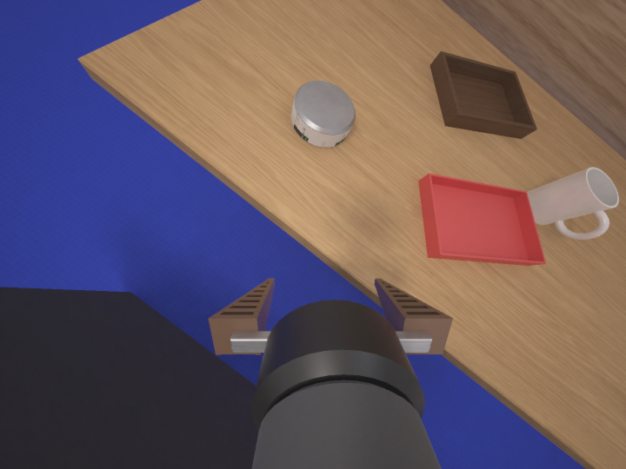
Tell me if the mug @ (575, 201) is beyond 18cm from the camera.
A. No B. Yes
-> B. Yes
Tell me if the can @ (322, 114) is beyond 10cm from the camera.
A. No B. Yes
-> B. Yes
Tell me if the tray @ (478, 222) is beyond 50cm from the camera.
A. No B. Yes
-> A. No
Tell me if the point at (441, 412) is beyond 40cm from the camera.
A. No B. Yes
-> B. Yes
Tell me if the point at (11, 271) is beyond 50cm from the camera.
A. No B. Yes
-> B. Yes
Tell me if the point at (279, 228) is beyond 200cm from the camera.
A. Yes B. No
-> B. No
